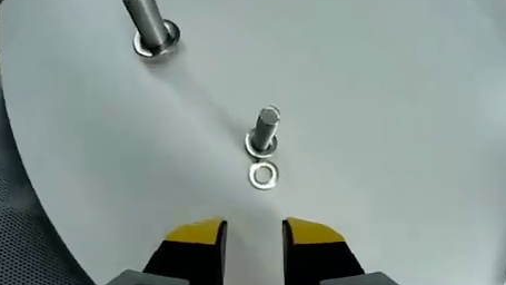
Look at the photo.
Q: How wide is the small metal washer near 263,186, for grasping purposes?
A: 0.019 metres.
